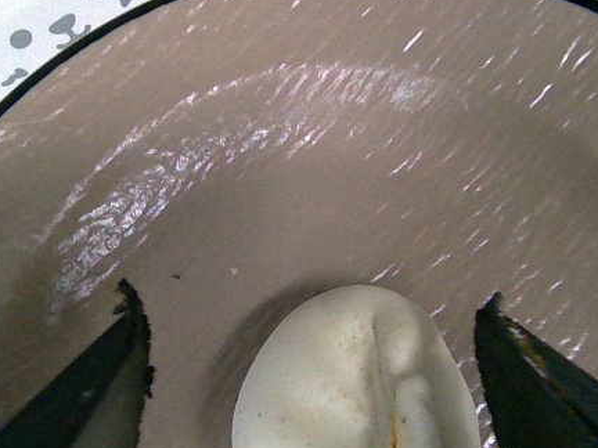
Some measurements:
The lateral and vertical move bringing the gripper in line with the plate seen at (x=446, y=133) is 4.2cm to the right and 1.3cm up.
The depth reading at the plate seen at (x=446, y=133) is 14.9cm.
